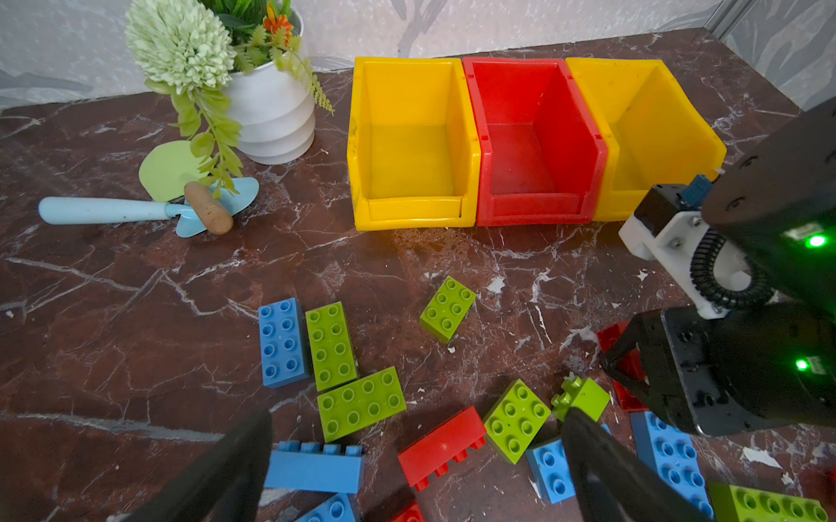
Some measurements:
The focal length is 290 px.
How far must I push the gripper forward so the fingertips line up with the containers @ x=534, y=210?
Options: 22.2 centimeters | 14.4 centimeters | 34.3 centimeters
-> 22.2 centimeters
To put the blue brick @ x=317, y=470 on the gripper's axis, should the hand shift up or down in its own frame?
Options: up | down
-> down
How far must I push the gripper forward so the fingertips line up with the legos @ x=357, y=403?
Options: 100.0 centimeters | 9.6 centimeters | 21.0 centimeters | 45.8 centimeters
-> 9.6 centimeters
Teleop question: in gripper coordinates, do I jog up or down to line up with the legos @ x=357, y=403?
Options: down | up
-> down
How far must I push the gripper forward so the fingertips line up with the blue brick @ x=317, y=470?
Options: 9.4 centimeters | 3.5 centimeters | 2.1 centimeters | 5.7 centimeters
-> 5.7 centimeters
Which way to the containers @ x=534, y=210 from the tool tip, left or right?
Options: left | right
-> right
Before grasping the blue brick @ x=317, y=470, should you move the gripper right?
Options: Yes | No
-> No
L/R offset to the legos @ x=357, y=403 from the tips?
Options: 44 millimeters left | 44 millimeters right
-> 44 millimeters left
